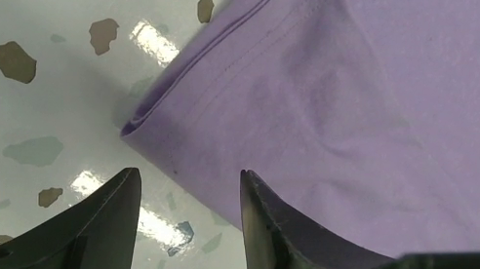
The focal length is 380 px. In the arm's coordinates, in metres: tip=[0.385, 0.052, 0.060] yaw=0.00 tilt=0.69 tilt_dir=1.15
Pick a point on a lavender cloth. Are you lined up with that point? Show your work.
Lavender cloth: pixel (352, 79)
Where the gripper would land if lowered vertically: (164, 144)
Gap right in the picture: about 0.113 m
Gap up in the picture: about 0.028 m
Picture right, in the arm's axes = (cos(yaw), sin(yaw)) = (cos(0.00), sin(0.00)) = (1.000, 0.000)
Picture up, in the arm's axes = (-sin(yaw), cos(yaw)) = (0.000, 1.000)
Move = gap right * picture right + gap up * picture up = 0.113 * (1.000, 0.000) + 0.028 * (0.000, 1.000) = (0.113, 0.028) m
Target = tip + move = (0.385, 0.052) + (0.113, 0.028) = (0.498, 0.080) m
Length of the move = sqrt(0.113^2 + 0.028^2) = 0.116 m
Lined up (within 0.02 m)? 0.116 >= 0.02, so no
